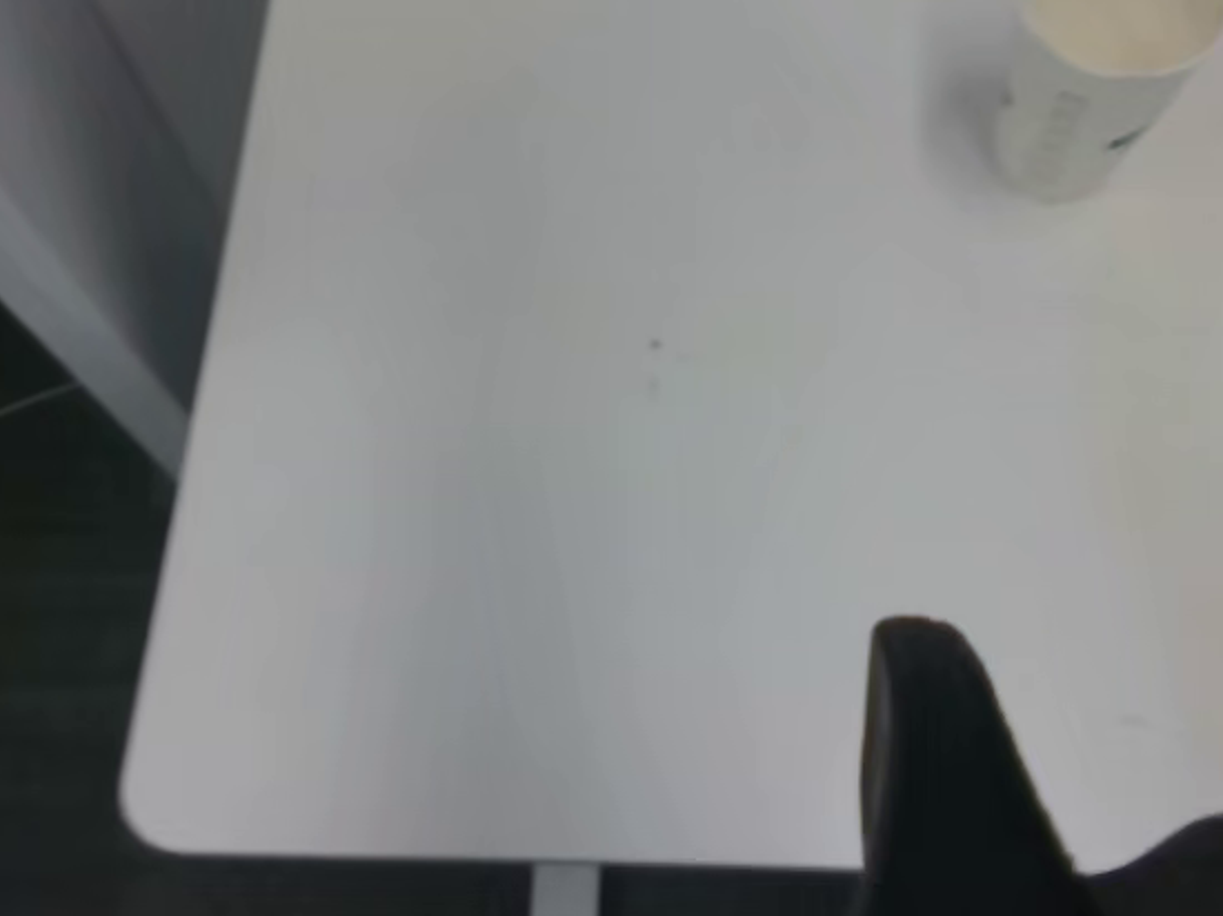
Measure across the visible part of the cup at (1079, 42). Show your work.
Real size ≈ 7.5 cm
Opposite edges: (1023, 0), (1163, 106)
Size in the image = √((1163 − 1023)² + (106 − 0)²) = 176 px
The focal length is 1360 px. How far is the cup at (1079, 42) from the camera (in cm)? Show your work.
Depth = focal length × real size / size in the image = 1360 × 7.5 / 176 = 58.0 cm
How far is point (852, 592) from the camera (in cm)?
59.1
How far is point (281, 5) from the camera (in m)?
0.74
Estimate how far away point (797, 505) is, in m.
0.61
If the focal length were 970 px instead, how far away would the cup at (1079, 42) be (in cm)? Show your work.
Depth = focal length × real size / size in the image = 970 × 7.5 / 176 = 41.3 cm
